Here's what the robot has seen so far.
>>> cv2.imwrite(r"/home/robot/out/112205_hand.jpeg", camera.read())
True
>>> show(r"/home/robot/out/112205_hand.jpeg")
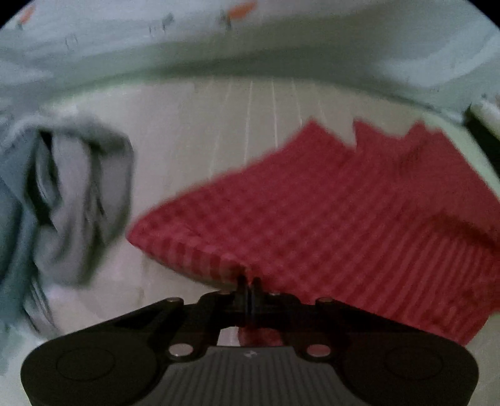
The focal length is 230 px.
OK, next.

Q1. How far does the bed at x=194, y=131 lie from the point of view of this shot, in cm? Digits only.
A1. 29.2

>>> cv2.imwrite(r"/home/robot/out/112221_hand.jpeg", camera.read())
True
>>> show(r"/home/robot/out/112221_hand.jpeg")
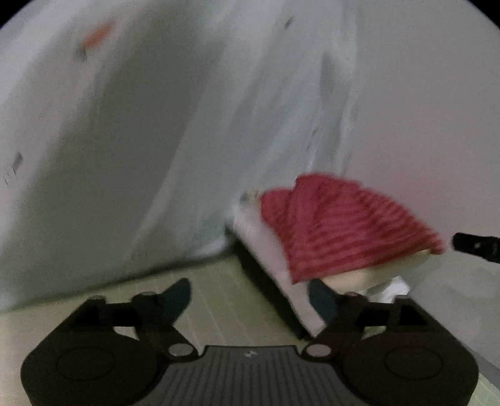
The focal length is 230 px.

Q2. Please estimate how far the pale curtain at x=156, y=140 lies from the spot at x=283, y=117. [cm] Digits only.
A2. 24.3

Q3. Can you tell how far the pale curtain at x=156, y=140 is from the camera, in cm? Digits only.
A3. 32.9

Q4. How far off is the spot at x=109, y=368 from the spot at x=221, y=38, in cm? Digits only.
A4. 39.9

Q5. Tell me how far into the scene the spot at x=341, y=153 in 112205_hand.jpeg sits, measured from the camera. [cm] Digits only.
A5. 26.4

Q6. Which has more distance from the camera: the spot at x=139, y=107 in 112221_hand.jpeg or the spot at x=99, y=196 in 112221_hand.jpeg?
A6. spot at x=99, y=196 in 112221_hand.jpeg

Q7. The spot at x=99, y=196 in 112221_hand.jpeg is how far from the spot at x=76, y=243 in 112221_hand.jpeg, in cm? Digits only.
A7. 11.1

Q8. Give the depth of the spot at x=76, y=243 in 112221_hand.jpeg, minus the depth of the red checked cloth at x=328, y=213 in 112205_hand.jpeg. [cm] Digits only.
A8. 13.2

